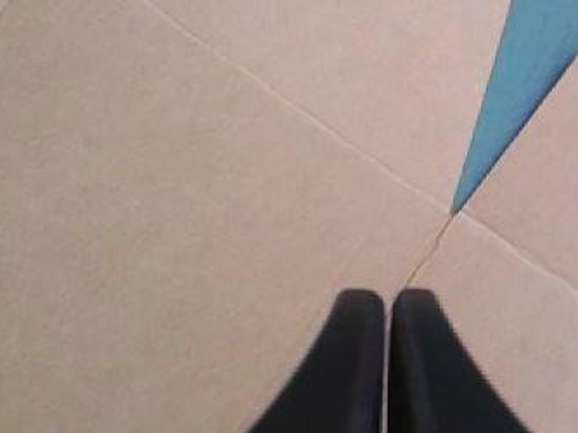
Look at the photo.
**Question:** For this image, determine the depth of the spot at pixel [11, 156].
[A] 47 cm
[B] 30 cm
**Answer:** B

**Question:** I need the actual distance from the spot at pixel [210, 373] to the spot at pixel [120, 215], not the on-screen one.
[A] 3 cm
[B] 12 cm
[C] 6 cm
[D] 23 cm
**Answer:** C

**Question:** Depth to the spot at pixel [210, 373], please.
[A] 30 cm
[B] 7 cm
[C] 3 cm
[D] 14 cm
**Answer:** A

